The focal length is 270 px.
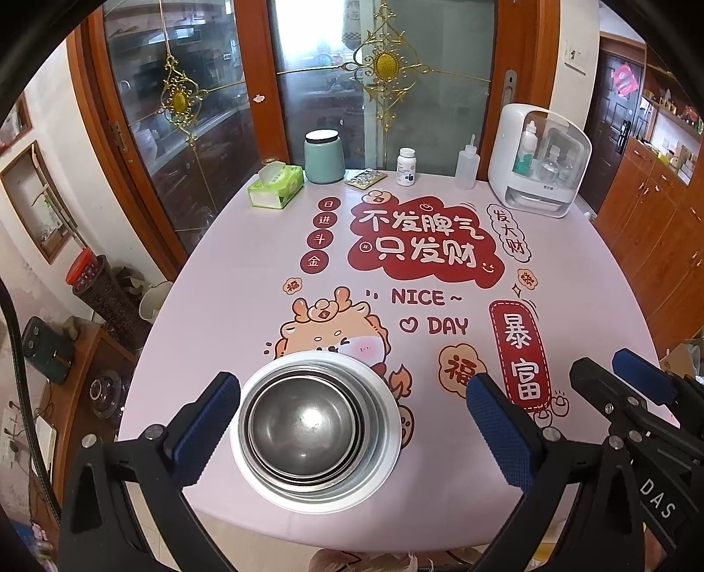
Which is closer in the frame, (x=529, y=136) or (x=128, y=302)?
(x=529, y=136)

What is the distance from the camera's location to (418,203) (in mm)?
631

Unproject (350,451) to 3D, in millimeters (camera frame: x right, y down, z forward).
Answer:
(0, 153, 241)

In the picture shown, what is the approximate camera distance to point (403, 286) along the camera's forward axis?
1.544 feet

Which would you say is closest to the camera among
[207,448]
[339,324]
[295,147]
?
[207,448]

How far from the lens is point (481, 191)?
0.673m

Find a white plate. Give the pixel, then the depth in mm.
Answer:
(387, 445), 297 mm

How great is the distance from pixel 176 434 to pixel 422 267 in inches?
19.04

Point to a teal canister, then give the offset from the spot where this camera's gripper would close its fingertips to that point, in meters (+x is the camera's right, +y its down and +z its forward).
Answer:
(324,157), offset (-0.067, -0.403, 0.509)

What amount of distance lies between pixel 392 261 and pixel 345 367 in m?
0.236

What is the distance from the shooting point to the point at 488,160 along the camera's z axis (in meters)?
0.673

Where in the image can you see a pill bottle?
(405, 167)

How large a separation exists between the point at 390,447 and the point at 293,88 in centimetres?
85.6

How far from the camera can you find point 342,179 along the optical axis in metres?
0.714

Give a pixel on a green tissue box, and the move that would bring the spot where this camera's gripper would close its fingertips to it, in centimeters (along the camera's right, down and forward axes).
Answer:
[275,185], offset (-18.4, -31.4, 48.0)

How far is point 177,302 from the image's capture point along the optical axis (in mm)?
472

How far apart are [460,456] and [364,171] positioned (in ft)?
2.395

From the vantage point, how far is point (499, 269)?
489 mm

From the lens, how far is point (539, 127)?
1.483 feet

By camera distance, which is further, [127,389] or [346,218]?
[127,389]

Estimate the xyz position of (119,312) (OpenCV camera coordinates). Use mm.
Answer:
(-1193, 71, 1023)

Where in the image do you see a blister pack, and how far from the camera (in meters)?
[366, 177], 0.707 meters

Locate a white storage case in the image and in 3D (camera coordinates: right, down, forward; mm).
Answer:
[539, 160], at (494, -361, 511)
